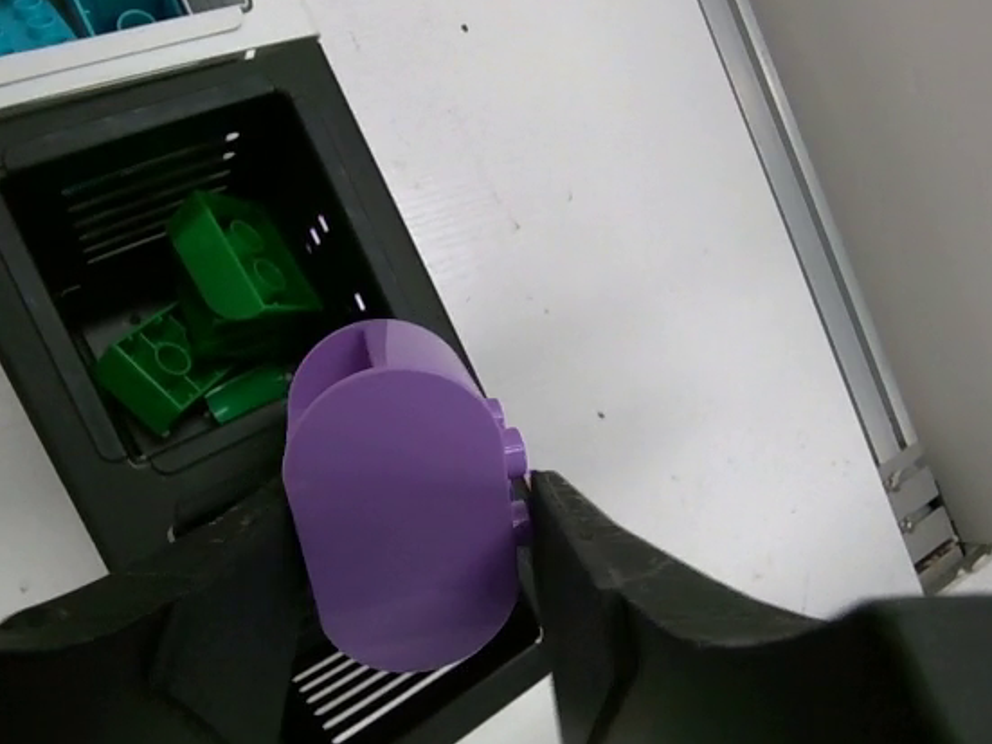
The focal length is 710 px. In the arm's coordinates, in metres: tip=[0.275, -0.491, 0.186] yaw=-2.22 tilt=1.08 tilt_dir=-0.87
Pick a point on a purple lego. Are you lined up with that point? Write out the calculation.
Purple lego: at (400, 460)
Where the gripper would land if it went straight down: (416, 484)
Error right in the picture ≈ -0.010 m
Error up in the picture ≈ 0.004 m
Picture right, in the arm's axes = (cos(yaw), sin(yaw)) = (cos(-2.22), sin(-2.22)) = (-0.605, -0.797)
Picture up, in the arm's axes = (-sin(yaw), cos(yaw)) = (0.797, -0.605)
Move = error right · picture right + error up · picture up = -0.010 · (-0.605, -0.797) + 0.004 · (0.797, -0.605) = (0.009, 0.006) m
New position = tip + move = (0.275, -0.491) + (0.009, 0.006) = (0.284, -0.485) m
Length of the move = √(0.009² + 0.006²) = 0.011 m
Lined up (within 0.02 m)? 0.011 < 0.02, so yes
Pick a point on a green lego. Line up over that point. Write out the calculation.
Green lego: at (233, 253)
Where the gripper would land if it went straight down: (416, 484)
Error right in the picture ≈ -0.032 m
Error up in the picture ≈ 0.076 m
Picture right, in the arm's axes = (cos(yaw), sin(yaw)) = (cos(-2.22), sin(-2.22)) = (-0.605, -0.797)
Picture up, in the arm's axes = (-sin(yaw), cos(yaw)) = (0.797, -0.605)
Move = error right · picture right + error up · picture up = -0.032 · (-0.605, -0.797) + 0.076 · (0.797, -0.605) = (0.080, -0.020) m
New position = tip + move = (0.275, -0.491) + (0.080, -0.020) = (0.355, -0.511) m
Length of the move = √(0.080² + (-0.020)²) = 0.082 m
Lined up before moving (within 0.02 m)? 0.082 ≥ 0.02, so no
